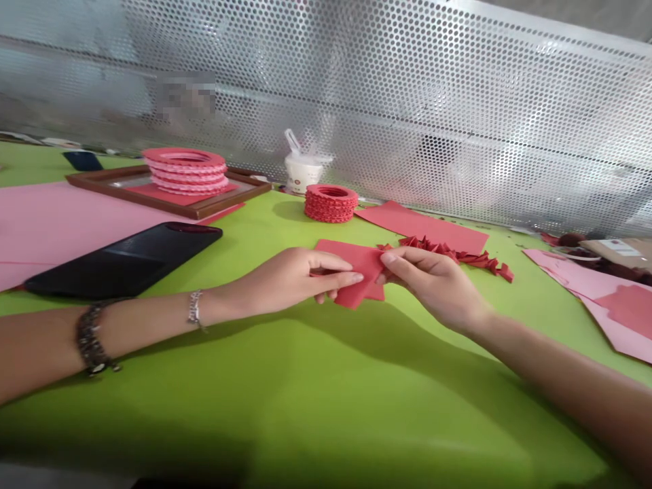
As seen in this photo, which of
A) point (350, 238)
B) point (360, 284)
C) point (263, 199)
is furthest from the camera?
point (263, 199)

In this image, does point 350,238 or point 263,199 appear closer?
point 350,238

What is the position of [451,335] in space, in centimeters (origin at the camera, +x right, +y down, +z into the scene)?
(13.0, 12.5, 20.6)

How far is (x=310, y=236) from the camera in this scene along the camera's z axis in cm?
38.0

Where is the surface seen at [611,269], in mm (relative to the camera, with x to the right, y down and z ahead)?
(652, 76, 404)

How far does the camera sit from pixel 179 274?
0.839ft

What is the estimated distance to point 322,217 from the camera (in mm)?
443

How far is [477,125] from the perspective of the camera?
1300 millimetres

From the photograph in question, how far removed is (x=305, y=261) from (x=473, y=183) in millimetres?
1335

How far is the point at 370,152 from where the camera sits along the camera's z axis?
1.482m

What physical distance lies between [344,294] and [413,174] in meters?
1.317

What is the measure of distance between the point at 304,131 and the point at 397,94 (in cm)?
62.2

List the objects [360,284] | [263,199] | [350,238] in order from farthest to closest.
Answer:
[263,199]
[350,238]
[360,284]

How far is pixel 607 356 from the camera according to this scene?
0.654 ft

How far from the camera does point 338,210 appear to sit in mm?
432

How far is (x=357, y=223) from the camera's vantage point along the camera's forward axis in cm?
46.2

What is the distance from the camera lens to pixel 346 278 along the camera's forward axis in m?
0.186

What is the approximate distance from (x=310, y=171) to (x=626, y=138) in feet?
7.780

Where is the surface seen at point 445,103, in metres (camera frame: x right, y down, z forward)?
(0.746, -1.167, 1.239)

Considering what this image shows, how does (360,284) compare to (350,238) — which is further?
(350,238)

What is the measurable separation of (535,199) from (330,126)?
4.290 feet

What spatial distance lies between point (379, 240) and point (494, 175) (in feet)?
4.169
